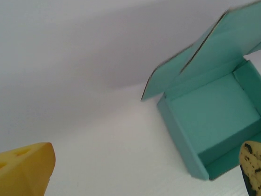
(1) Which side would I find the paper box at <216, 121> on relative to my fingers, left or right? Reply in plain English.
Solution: The answer is right.
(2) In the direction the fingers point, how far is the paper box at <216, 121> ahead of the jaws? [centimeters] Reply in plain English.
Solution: 15 cm.
